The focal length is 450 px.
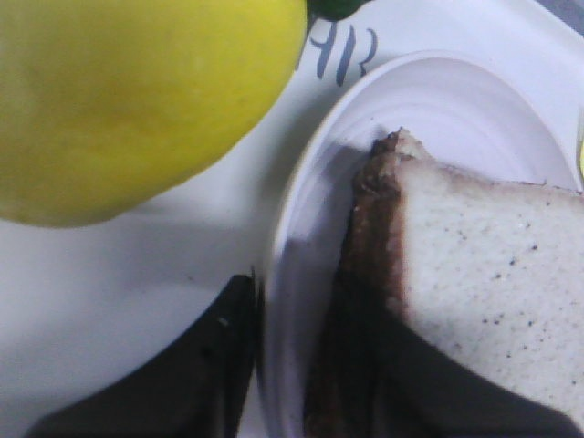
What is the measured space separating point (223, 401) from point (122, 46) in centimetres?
6.5

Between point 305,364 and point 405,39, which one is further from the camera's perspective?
point 405,39

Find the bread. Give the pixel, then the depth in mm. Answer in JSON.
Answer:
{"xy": [484, 274], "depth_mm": 145}

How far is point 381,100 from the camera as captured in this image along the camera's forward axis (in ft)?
0.56

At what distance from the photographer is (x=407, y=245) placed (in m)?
0.14

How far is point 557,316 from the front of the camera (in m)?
0.16

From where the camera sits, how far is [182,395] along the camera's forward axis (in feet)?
0.22

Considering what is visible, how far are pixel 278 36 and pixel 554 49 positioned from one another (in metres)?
0.27

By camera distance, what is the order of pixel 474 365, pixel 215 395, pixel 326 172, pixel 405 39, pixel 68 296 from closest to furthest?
pixel 215 395
pixel 68 296
pixel 474 365
pixel 326 172
pixel 405 39

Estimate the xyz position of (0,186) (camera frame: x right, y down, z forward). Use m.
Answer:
(-0.053, -0.002, 0.082)

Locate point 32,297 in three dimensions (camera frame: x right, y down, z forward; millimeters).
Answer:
(-64, 25, 112)

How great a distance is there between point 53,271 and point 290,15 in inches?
3.38

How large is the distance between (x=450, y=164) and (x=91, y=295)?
149mm

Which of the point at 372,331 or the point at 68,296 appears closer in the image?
the point at 372,331

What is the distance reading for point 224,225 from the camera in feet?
0.48

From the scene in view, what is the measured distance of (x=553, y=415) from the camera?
2.44 inches

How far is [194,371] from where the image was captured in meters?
0.07

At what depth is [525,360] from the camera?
5.87 inches
